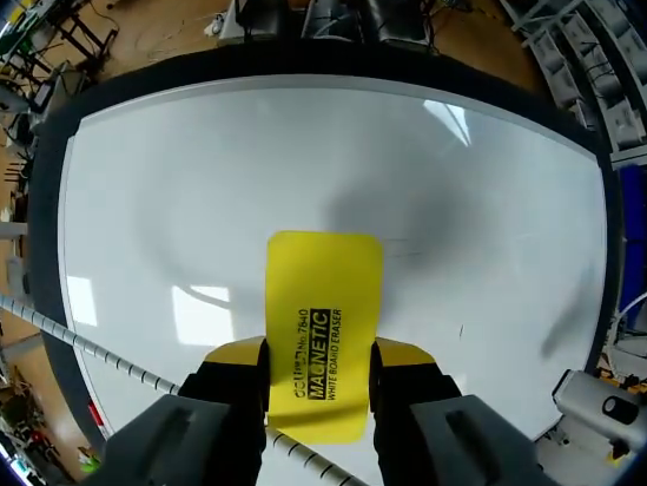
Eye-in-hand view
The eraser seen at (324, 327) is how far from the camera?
Roughly 91 mm.

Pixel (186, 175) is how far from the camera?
Roughly 184 mm.

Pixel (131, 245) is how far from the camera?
Roughly 180 mm.

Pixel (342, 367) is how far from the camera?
Roughly 90 mm.

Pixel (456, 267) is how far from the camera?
Roughly 205 mm.

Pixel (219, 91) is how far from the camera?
Roughly 183 mm.

